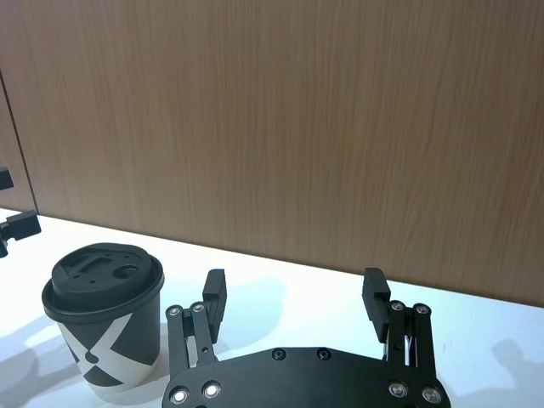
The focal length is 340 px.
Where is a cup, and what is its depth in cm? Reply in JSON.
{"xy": [103, 288], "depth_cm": 23.9}
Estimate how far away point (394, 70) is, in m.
0.347
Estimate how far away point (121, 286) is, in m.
0.246
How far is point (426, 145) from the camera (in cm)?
36.5
